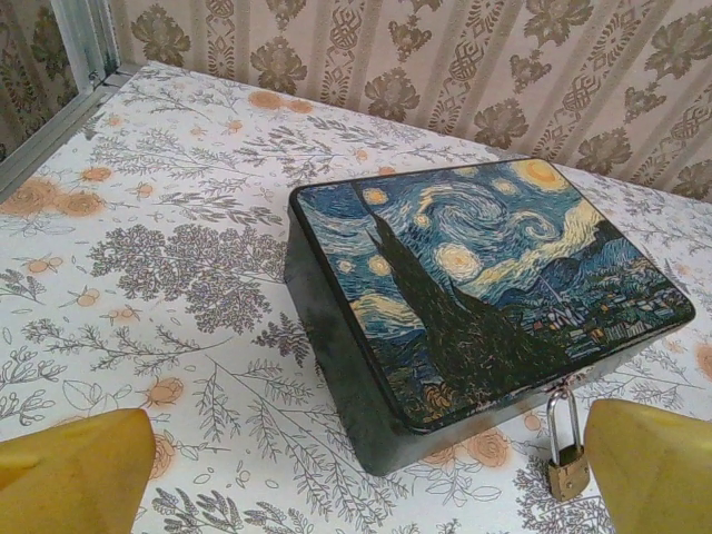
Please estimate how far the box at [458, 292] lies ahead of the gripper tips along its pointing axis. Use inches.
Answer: 6.4 inches
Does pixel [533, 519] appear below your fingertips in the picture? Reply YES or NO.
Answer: YES
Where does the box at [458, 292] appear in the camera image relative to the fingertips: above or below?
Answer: above
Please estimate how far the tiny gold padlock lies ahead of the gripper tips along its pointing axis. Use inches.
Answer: 4.7 inches
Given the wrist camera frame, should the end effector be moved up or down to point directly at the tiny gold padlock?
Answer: down
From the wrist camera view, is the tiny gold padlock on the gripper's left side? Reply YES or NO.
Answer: NO
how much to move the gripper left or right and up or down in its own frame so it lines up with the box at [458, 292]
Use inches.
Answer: 2.3 inches to the right, 2.2 inches down
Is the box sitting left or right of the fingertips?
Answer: right
